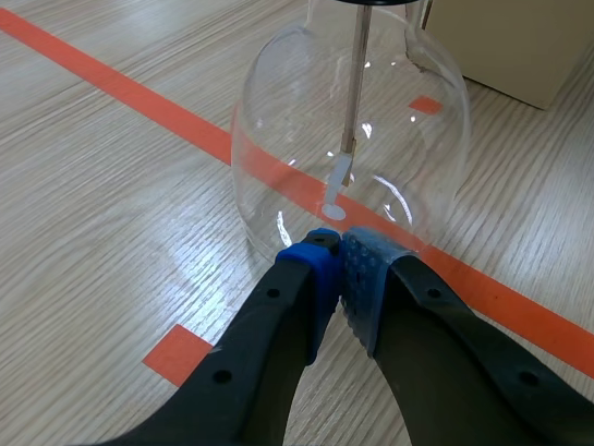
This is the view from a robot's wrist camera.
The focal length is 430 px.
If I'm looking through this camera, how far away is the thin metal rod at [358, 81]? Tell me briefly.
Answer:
The thin metal rod at [358, 81] has a depth from the camera of 12.9 centimetres.
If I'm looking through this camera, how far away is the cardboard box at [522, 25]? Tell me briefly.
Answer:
The cardboard box at [522, 25] has a depth from the camera of 25.4 centimetres.
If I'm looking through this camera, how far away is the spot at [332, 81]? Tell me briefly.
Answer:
The spot at [332, 81] has a depth from the camera of 13.2 centimetres.
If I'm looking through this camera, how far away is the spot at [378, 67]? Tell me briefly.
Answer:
The spot at [378, 67] has a depth from the camera of 12.9 centimetres.
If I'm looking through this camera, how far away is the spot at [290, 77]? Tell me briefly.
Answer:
The spot at [290, 77] has a depth from the camera of 13.9 centimetres.
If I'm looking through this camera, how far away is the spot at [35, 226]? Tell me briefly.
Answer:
The spot at [35, 226] has a depth from the camera of 20.9 centimetres.
